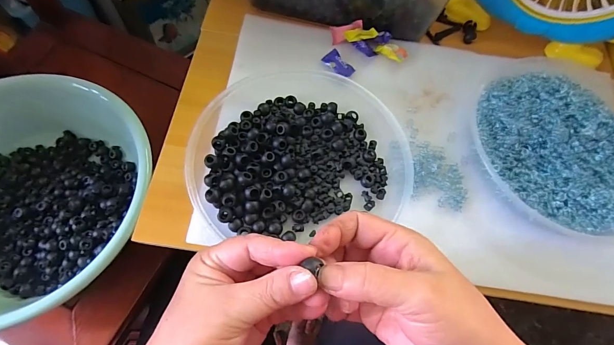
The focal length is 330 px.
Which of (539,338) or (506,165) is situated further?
(539,338)

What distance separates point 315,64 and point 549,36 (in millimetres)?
353

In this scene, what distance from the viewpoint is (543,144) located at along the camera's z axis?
40.1cm

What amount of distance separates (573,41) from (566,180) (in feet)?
0.795

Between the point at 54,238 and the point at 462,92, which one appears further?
the point at 462,92

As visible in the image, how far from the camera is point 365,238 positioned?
0.222m

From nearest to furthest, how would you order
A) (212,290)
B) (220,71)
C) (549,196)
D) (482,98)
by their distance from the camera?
(212,290), (549,196), (482,98), (220,71)

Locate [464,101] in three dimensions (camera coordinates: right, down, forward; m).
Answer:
(0.212, -0.095, 0.450)

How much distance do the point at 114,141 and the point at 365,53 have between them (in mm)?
392

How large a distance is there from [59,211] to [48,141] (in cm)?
14.2

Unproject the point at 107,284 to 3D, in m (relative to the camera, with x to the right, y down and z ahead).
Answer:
(-0.256, 0.144, 0.419)

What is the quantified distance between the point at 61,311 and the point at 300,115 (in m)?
0.378

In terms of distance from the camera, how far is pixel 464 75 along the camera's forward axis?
0.477m

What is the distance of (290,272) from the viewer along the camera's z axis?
19.2cm

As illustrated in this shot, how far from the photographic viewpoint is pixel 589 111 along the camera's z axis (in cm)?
41.3

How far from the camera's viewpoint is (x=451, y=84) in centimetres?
46.7

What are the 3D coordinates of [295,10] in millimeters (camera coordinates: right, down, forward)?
(-17, -238, 494)

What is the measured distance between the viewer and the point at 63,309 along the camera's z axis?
1.306ft

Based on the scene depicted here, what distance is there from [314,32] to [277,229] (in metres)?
0.302

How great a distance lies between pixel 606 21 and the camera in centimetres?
46.1

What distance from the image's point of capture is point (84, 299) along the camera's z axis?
16.25 inches

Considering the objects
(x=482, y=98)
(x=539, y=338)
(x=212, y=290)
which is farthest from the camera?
(x=539, y=338)

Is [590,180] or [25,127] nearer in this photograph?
[590,180]
